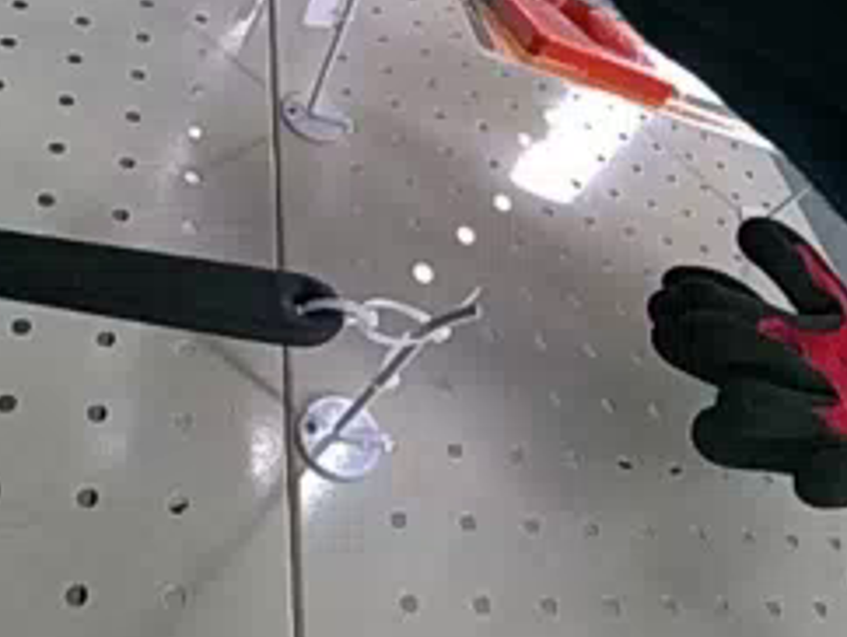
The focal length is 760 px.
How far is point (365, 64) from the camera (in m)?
0.438
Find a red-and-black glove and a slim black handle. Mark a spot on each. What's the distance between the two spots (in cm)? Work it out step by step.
Red-and-black glove: pixel (820, 418), depth ≈ 25.9 cm
Slim black handle: pixel (222, 299), depth ≈ 19.0 cm
Difference across the image ≈ 20.2 cm
Depth difference = 25.9 − 19.0 = 6.9 cm
Distance = √(difference across the image² + depth difference²) = √(20.2² + 6.9²) = 21.3 cm
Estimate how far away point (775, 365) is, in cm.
26.3
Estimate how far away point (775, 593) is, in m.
0.321
